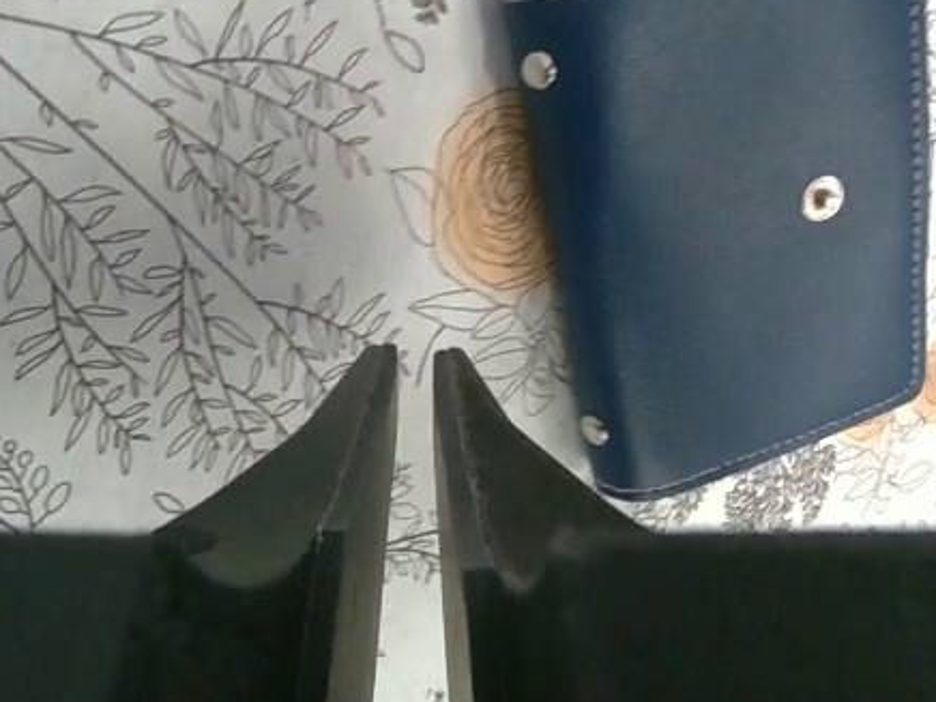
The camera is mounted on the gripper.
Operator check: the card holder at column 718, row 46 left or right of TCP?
right
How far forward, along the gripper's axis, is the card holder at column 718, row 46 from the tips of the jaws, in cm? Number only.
5.1
